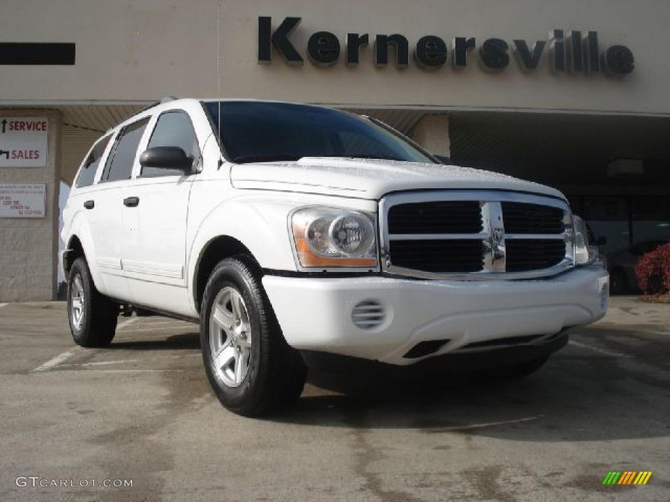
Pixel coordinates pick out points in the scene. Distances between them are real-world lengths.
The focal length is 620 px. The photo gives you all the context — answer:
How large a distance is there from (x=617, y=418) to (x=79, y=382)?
11.1ft

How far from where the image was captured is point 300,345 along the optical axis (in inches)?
113

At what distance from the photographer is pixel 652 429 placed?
3.11 meters

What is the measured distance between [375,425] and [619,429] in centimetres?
121

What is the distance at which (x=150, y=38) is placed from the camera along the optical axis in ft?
37.3

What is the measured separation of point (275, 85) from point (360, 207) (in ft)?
29.9

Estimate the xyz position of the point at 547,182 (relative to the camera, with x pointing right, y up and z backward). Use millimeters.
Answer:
(7208, 2336, -21094)

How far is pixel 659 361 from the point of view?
5027 millimetres

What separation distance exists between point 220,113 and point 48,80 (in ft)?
28.8

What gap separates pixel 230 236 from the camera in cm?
340

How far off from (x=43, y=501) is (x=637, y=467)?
7.65ft

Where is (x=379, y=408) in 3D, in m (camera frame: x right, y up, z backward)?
(0.25, -0.88, -3.50)

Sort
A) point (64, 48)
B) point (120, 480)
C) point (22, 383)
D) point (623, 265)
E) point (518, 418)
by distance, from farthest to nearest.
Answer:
point (623, 265), point (64, 48), point (22, 383), point (518, 418), point (120, 480)

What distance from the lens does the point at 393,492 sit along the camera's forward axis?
7.64 ft

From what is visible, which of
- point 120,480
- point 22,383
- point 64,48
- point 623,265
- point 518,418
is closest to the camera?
point 120,480

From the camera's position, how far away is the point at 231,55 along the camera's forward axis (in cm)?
1145

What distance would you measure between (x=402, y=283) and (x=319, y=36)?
31.2 ft

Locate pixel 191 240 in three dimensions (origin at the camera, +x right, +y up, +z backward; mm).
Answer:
(-855, 64, -3711)

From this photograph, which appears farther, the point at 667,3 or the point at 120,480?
the point at 667,3

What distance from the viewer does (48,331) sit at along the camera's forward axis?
710 cm

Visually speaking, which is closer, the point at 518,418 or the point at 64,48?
the point at 518,418

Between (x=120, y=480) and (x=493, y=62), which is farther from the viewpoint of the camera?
(x=493, y=62)

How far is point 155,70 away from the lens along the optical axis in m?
11.4
